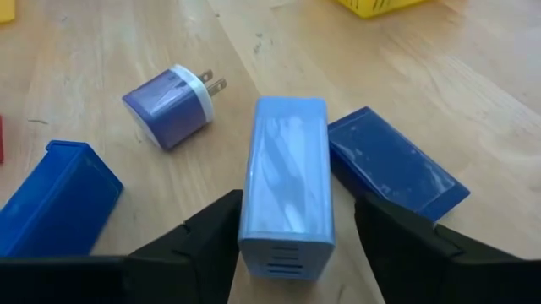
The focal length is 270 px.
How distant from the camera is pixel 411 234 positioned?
68 mm

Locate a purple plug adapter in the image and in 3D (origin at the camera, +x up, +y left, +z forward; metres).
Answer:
[170,105], at (0.023, 0.048, 0.129)

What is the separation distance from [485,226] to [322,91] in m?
0.11

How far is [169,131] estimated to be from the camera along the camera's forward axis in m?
0.13

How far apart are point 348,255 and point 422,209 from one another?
3.4 centimetres

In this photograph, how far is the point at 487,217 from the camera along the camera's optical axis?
12.0 centimetres

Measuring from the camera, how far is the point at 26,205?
0.296ft

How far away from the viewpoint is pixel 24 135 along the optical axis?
0.519 ft

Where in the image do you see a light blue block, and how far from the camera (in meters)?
(285, 186), 0.080 meters

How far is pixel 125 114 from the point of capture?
0.17m

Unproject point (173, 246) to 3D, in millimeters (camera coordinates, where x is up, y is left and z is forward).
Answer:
(-21, 22, 62)

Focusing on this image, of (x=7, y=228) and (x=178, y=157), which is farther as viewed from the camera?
(x=178, y=157)

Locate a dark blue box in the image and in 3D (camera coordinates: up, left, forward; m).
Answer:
(55, 198), at (-0.016, 0.076, 0.094)

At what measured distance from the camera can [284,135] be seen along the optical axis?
91mm

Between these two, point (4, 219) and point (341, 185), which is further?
point (341, 185)

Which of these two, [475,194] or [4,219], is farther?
[475,194]

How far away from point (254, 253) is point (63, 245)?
2.93 inches

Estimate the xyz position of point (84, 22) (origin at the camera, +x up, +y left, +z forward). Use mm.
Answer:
(116, 166, 238)

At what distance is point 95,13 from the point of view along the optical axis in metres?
0.25

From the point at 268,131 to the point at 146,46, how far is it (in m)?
0.17
